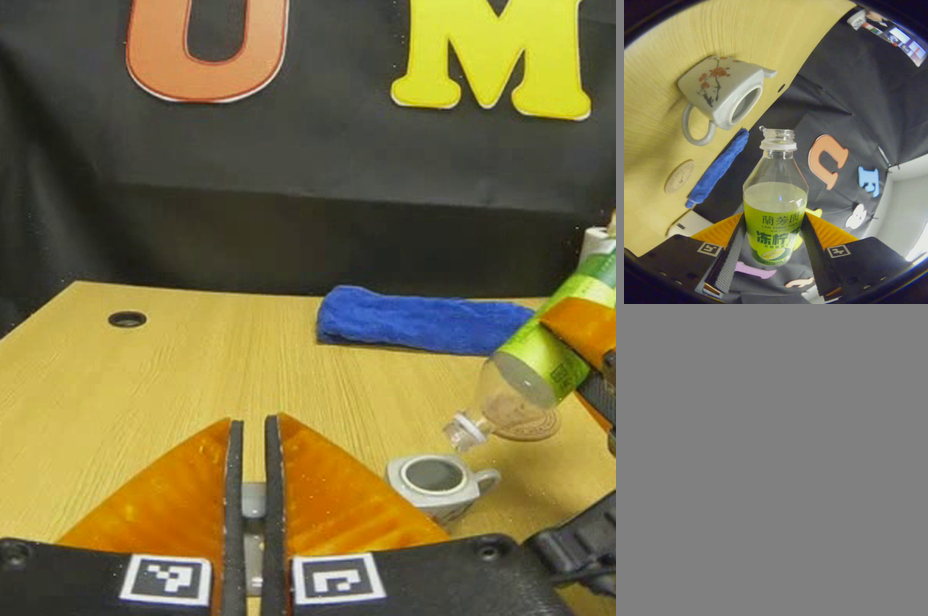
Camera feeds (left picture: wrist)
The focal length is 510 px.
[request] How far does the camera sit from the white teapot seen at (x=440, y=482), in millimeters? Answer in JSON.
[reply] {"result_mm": 318}
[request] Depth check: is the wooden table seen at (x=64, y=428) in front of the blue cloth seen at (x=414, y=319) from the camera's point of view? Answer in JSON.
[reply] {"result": true}
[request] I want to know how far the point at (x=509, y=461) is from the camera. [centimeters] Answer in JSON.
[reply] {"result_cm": 40.5}
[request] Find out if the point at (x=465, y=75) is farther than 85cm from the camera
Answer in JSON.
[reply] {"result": false}
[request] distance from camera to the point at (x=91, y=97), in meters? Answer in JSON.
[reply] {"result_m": 0.684}
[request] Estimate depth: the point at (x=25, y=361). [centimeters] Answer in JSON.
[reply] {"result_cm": 49.4}
